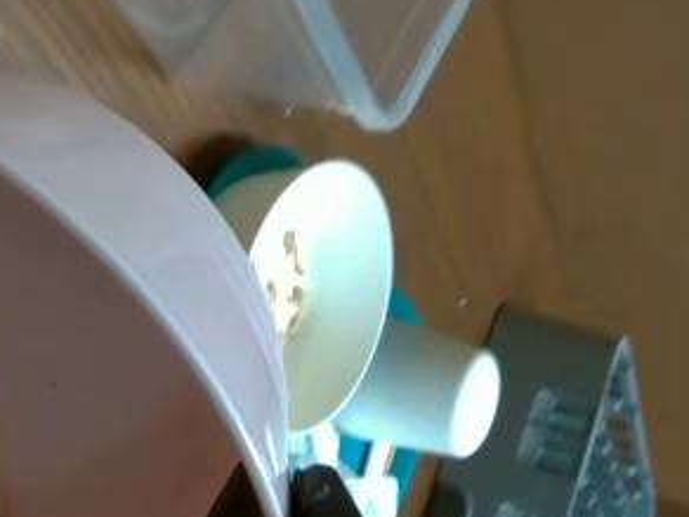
How much farther from the viewer is the point at [640, 156] than the point at [60, 508], in millimeters? No need to be exact. Say it as you would aloud.
Answer:
five hundred twenty-one millimetres
Distance from camera to the point at [659, 60] minus distance to the point at [355, 289]: what is it, in millimeters? No need to be exact. Say it as you would aloud.
Answer:
one hundred seventy millimetres
Work out how far the point at [289, 34] is from the point at [60, 508]. Answer in millimeters. No need to be exact. Say it as you would aloud.
Answer:
one hundred fifty-three millimetres
Depth of the point at [558, 308] minus depth of the point at [409, 275], in millimeters? No need to be exact. Say it as you would aloud.
Answer:
three hundred eighteen millimetres
Find the depth of the point at [289, 34]. Answer in millimeters. No need to be exact. Say it as you would aloud.
Answer:
two hundred twenty-eight millimetres
Not the pixel distance, the real one: how far is the point at [640, 156] from the point at [409, 275], in millimeters? No need to be exact. Say it as you would aloud.
Answer:
two hundred fifty-four millimetres
